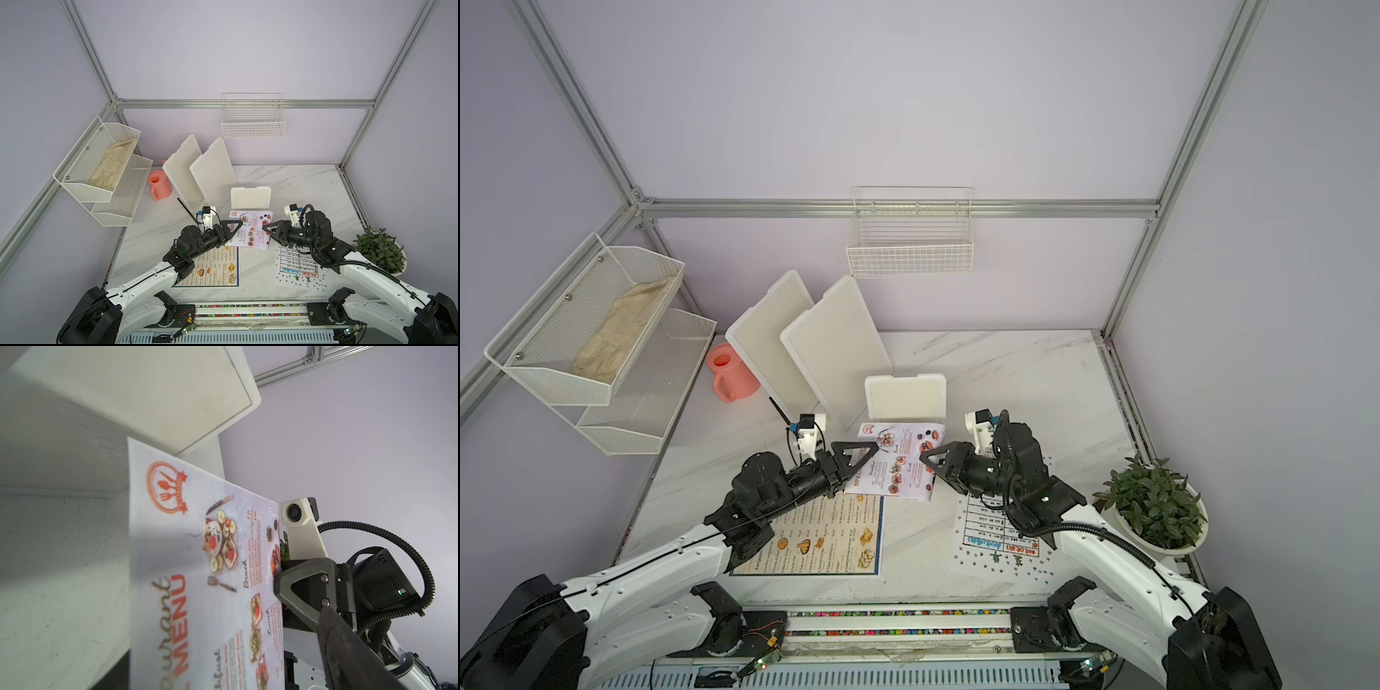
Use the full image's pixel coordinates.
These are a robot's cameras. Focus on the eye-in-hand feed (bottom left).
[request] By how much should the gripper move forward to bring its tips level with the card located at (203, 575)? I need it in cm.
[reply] 0.6 cm more.
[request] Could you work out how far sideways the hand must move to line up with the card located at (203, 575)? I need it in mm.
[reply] Looks like 21 mm left.
